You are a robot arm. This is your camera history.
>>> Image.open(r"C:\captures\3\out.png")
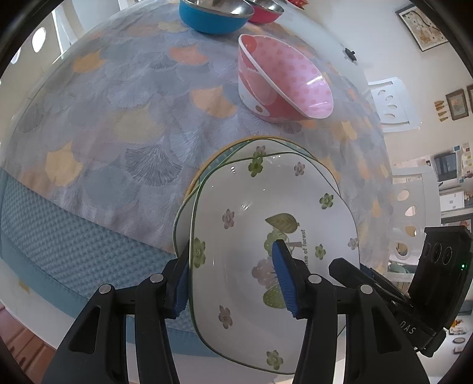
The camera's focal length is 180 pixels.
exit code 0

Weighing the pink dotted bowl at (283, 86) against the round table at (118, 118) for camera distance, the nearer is the round table.
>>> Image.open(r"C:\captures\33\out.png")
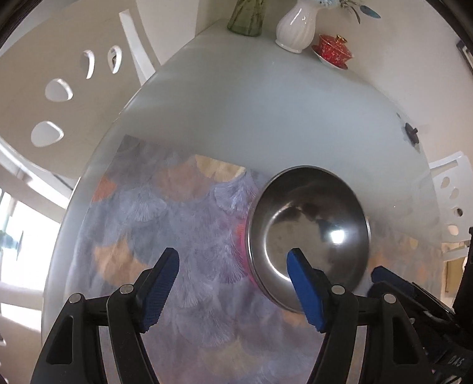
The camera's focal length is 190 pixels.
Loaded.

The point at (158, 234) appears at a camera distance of 16.2 cm.
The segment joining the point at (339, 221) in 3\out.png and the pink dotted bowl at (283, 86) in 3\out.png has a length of 20.1 cm.
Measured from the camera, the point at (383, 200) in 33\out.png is 24.7 cm away.
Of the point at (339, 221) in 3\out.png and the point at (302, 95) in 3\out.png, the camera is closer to the point at (339, 221) in 3\out.png.
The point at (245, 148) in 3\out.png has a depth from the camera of 12.4 cm.
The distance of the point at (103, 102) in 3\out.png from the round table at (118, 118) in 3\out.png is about 3.2 cm.
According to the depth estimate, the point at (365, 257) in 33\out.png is 13.5 cm from the camera.
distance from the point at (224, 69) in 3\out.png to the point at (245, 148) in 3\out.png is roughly 16.0 cm
